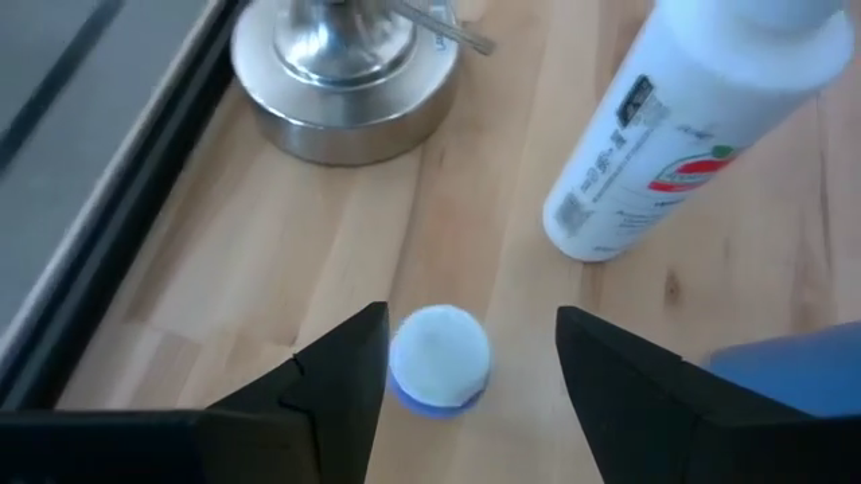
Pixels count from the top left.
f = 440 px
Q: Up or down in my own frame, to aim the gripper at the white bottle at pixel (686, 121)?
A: up
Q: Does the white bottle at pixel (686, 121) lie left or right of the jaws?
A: right
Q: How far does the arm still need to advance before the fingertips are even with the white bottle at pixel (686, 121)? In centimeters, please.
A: 3.1 centimeters
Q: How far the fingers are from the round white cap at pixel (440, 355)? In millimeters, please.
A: 15 millimeters
